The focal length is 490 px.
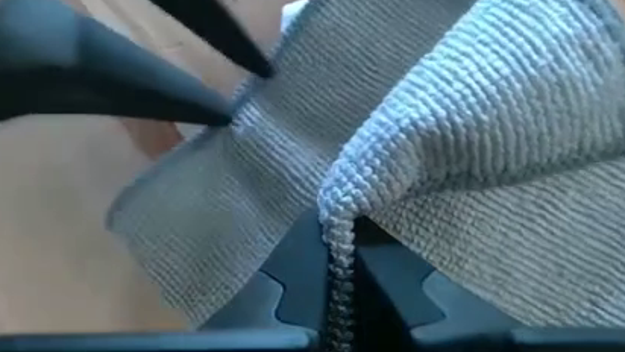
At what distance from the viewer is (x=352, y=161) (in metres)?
0.102

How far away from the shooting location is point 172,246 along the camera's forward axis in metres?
0.163

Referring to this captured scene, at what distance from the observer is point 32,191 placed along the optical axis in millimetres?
179

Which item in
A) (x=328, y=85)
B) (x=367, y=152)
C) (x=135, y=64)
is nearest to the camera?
(x=367, y=152)

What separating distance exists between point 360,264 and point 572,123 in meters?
0.075

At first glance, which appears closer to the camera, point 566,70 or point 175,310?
point 566,70

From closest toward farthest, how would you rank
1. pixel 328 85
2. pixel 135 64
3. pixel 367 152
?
pixel 367 152 → pixel 135 64 → pixel 328 85

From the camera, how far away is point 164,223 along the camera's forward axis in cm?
16.5

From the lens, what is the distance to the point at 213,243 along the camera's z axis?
0.527 feet

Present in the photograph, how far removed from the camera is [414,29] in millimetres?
157

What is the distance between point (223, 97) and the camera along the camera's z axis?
6.30 inches

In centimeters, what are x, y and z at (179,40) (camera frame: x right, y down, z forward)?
(-4.9, -5.0, 17.8)

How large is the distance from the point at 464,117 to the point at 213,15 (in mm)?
67

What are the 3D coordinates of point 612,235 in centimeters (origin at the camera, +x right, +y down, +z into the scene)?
(8.1, 1.6, 13.8)

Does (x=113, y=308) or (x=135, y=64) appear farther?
(x=113, y=308)

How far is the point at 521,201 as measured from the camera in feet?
0.454

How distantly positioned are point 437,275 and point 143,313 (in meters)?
0.119

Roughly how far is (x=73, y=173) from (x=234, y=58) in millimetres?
83

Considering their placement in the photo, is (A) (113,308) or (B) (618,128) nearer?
(B) (618,128)

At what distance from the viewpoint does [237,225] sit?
160mm

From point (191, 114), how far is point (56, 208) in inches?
2.84

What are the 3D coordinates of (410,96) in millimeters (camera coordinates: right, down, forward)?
(21, -17, 108)

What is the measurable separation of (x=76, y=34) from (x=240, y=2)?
2.82 inches
